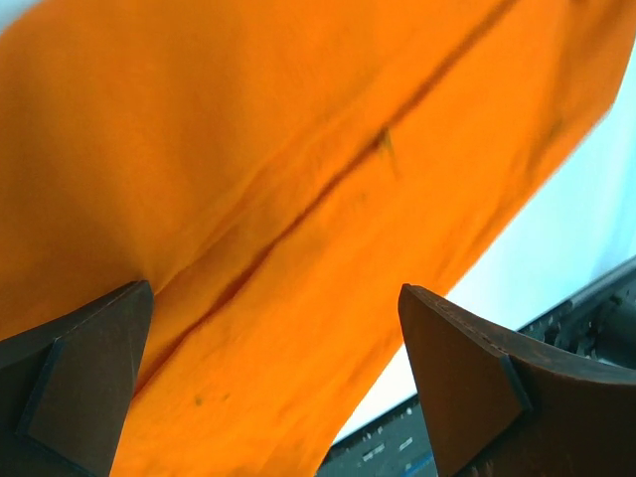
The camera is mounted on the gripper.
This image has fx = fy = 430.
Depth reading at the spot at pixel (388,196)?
20.8 centimetres
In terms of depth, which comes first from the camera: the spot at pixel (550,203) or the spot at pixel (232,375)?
The spot at pixel (232,375)
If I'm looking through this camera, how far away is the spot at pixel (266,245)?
17.5 centimetres
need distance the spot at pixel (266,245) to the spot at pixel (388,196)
6.7 centimetres
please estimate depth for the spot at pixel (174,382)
16.5 centimetres
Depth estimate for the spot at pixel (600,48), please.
29.0 centimetres
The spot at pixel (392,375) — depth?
26.8 centimetres
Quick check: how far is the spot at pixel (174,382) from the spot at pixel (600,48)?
32.3 centimetres
